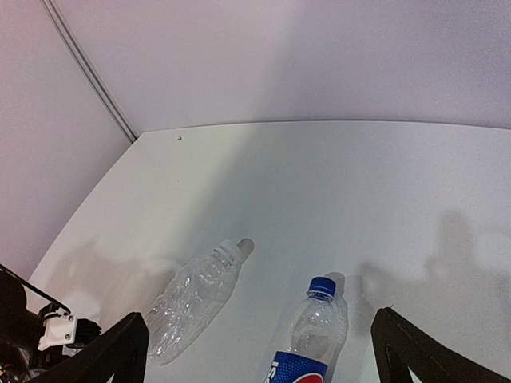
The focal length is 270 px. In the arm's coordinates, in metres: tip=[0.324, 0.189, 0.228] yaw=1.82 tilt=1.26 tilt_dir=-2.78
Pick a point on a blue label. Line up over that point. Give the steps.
Blue label: pixel (290, 367)
Where the gripper would land: (331, 379)
Offset right in the image ~ -0.029 m
Offset up in the image ~ 0.012 m
Image right, in the arm's axes = (cos(yaw), sin(yaw)) = (cos(1.82), sin(1.82)) = (-0.247, 0.969)
Image up, in the arm's axes = (-sin(yaw), cos(yaw)) = (-0.969, -0.247)
Move = offset right * image right + offset up * image up = -0.029 * (-0.247, 0.969) + 0.012 * (-0.969, -0.247) = (-0.004, -0.031) m
New position = tip + move = (0.324, 0.189) + (-0.004, -0.031) = (0.320, 0.158) m
Distance to move = sqrt((-0.004)**2 + (-0.031)**2) = 0.031 m
Already lined up (within 0.02 m)? 0.031 >= 0.02, so no
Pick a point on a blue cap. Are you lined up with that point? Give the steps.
Blue cap: pixel (320, 283)
Where the gripper would land: (331, 379)
Offset right in the image ~ 0.007 m, after correcting for the viewing angle (in raw pixels, the point is left of the landing spot)
Offset up in the image ~ 0.104 m
Image right, in the arm's axes = (cos(yaw), sin(yaw)) = (cos(1.82), sin(1.82)) = (-0.247, 0.969)
Image up, in the arm's axes = (-sin(yaw), cos(yaw)) = (-0.969, -0.247)
Move = offset right * image right + offset up * image up = 0.007 * (-0.247, 0.969) + 0.104 * (-0.969, -0.247) = (-0.103, -0.019) m
New position = tip + move = (0.324, 0.189) + (-0.103, -0.019) = (0.221, 0.170) m
Distance to move = sqrt((-0.103)**2 + (-0.019)**2) = 0.105 m
Lined up (within 0.02 m)? 0.105 >= 0.02, so no
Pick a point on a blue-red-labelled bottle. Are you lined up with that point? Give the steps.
Blue-red-labelled bottle: pixel (318, 327)
Where the gripper would land: (331, 379)
Offset right in the image ~ -0.005 m
Offset up in the image ~ 0.060 m
Image right, in the arm's axes = (cos(yaw), sin(yaw)) = (cos(1.82), sin(1.82)) = (-0.247, 0.969)
Image up, in the arm's axes = (-sin(yaw), cos(yaw)) = (-0.969, -0.247)
Move = offset right * image right + offset up * image up = -0.005 * (-0.247, 0.969) + 0.060 * (-0.969, -0.247) = (-0.057, -0.020) m
New position = tip + move = (0.324, 0.189) + (-0.057, -0.020) = (0.267, 0.169) m
Distance to move = sqrt((-0.057)**2 + (-0.020)**2) = 0.060 m
Lined up (within 0.02 m)? 0.060 >= 0.02, so no
